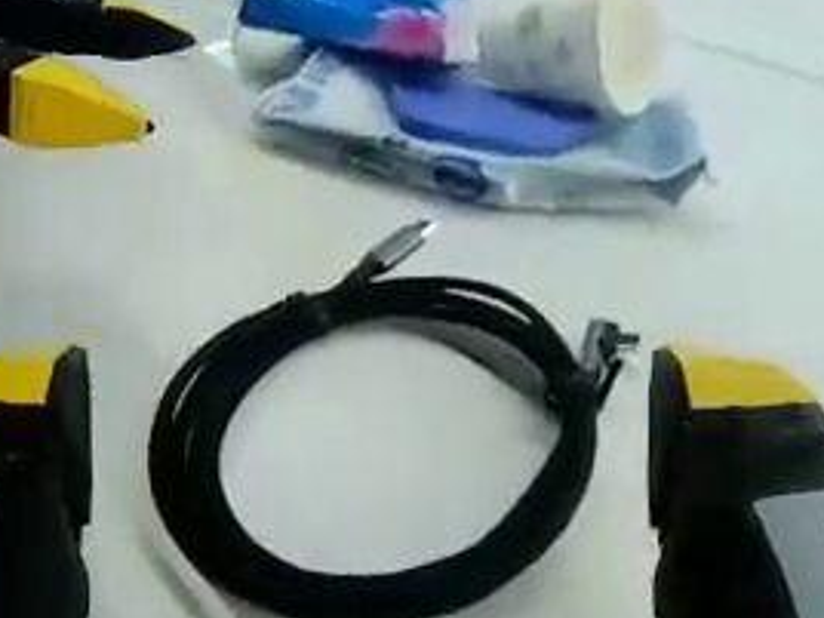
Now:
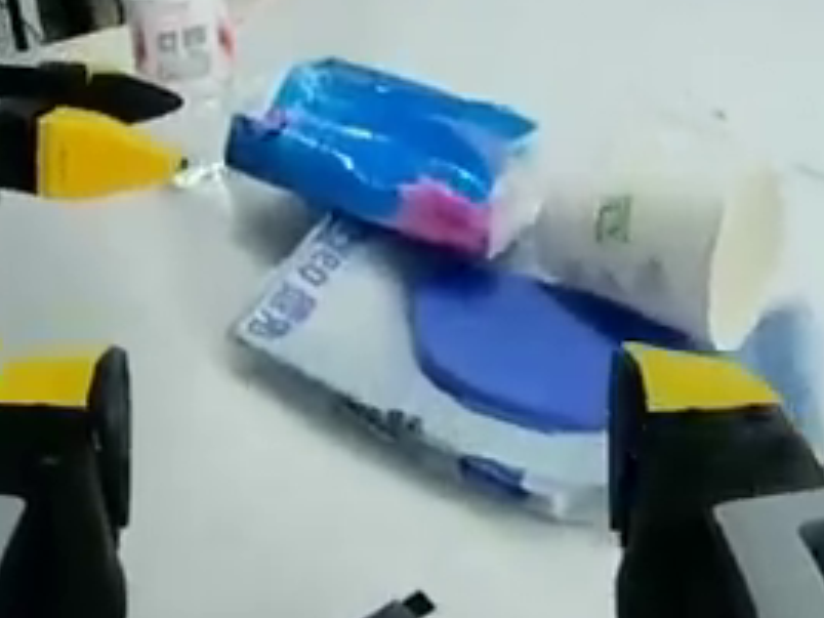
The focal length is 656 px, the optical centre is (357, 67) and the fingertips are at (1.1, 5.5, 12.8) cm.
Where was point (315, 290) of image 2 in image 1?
[317, 88]
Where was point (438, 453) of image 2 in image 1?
[418, 164]
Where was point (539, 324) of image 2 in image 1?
[486, 104]
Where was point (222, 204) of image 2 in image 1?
[228, 66]
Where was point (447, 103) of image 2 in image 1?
out of view
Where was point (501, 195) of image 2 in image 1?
[451, 17]
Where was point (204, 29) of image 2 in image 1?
out of view
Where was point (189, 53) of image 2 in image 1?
out of view
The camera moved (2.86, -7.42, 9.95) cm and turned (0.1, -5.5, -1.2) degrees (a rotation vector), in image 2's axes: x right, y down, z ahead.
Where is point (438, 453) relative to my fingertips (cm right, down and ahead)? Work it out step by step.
Same point in image 1: (418, 164)
Lens distortion: too large to triangulate
Depth ≈ 17.8 cm
Right of the camera ≈ 2.5 cm
Down from the camera ≈ 12.0 cm
Offset = (right, down, depth) - fingertips = (2.5, 12.0, 17.8) - (1.1, 5.5, 12.8) = (1.4, 6.5, 5.0) cm
Between the fingers? no
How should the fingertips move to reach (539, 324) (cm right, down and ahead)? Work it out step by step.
Same point in image 1: (486, 104)
Lens distortion: too large to triangulate
Depth ≈ 22.1 cm
Right of the camera ≈ 6.7 cm
Down from the camera ≈ 9.4 cm
Offset = (right, down, depth) - fingertips = (6.7, 9.4, 22.1) - (1.1, 5.5, 12.8) = (5.6, 3.9, 9.3) cm
Between the fingers? no
